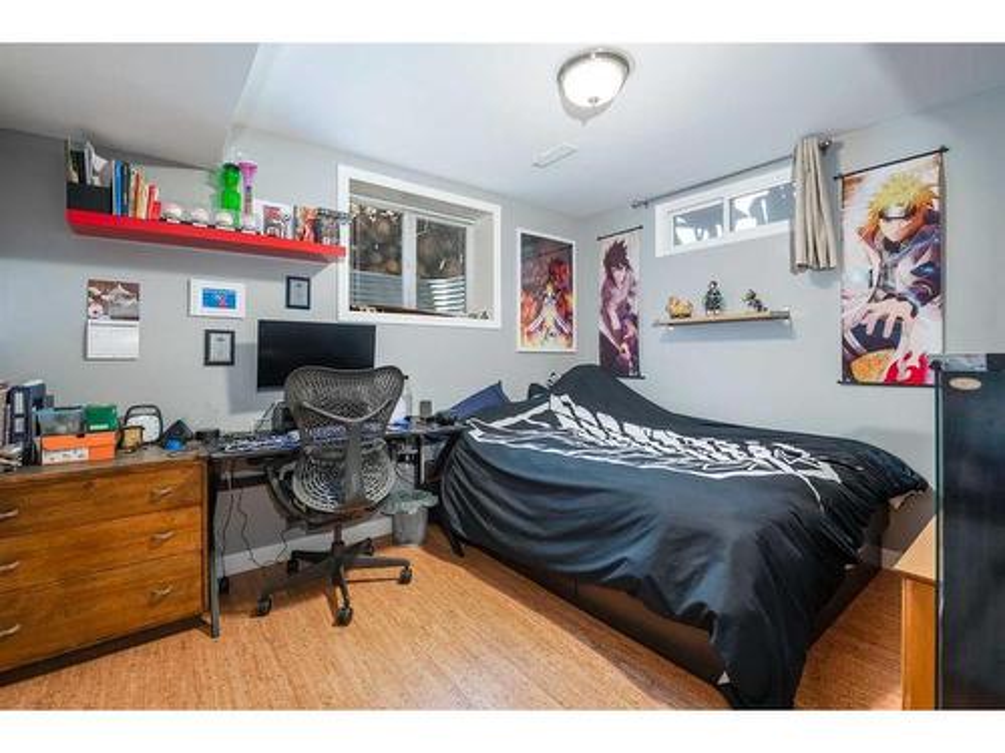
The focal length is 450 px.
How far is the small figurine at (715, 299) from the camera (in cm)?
323.2
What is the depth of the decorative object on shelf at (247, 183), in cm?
246.5
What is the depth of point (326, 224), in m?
2.676
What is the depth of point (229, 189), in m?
2.391
